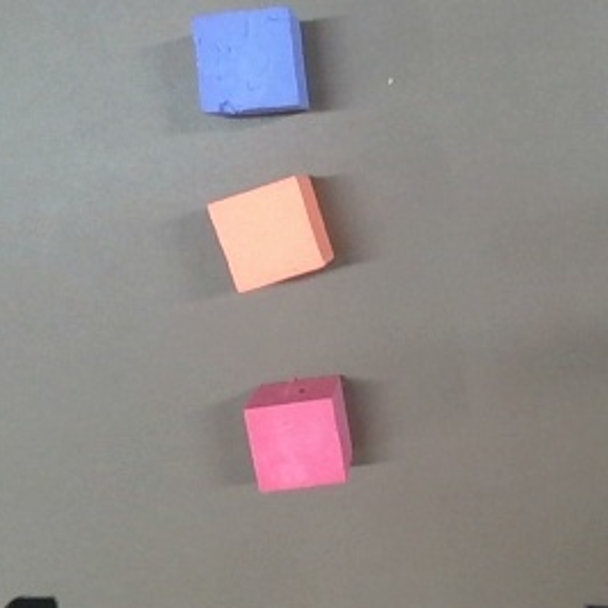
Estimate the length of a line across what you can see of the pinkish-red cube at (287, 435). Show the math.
True span ≈ 6.8 cm
Endpoints: (247, 442), (348, 427)
Span in the image = sqrt((348 - 247)^2 + (442 - 427)^2) = 102 px
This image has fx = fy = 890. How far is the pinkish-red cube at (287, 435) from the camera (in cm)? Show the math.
Depth = focal length * true span / span in the image = 890 * 6.8 / 102 = 59.3 cm
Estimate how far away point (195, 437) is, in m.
0.649
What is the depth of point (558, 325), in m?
0.624
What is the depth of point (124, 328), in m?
0.635
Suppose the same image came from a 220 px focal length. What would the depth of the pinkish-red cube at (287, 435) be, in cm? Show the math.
Depth = focal length * true span / span in the image = 220 * 6.8 / 102 = 14.7 cm
